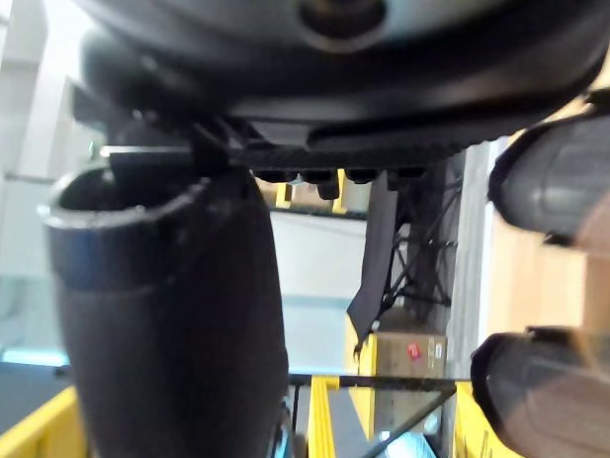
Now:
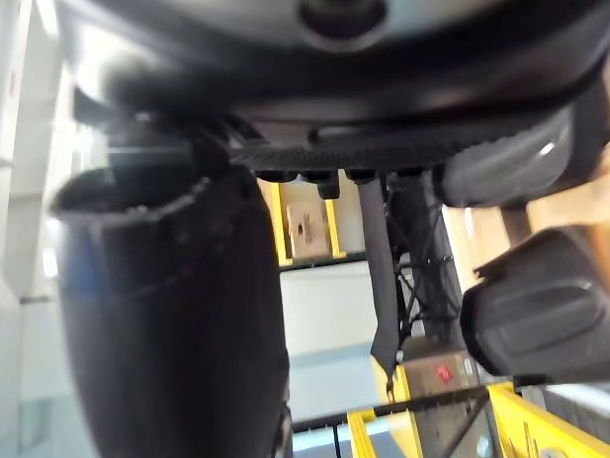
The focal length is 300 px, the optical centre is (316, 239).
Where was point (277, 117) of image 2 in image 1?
on the gripper
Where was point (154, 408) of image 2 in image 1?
on the gripper
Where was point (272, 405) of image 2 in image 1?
on the gripper
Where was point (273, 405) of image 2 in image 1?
on the gripper
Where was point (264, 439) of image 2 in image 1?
on the gripper
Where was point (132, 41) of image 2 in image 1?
moved
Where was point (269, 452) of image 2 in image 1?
on the gripper
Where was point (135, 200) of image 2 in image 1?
on the gripper
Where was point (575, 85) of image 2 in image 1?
on the gripper
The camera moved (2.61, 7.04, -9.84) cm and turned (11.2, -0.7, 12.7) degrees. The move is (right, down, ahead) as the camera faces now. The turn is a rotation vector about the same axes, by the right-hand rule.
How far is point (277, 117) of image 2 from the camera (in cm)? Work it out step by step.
Match in image 1: it moves with the camera, so can't triangulate
Depth by eye: about 5.2 cm
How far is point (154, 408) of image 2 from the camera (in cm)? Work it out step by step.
Match in image 1: it moves with the camera, so can't triangulate
Depth by eye: about 4.2 cm
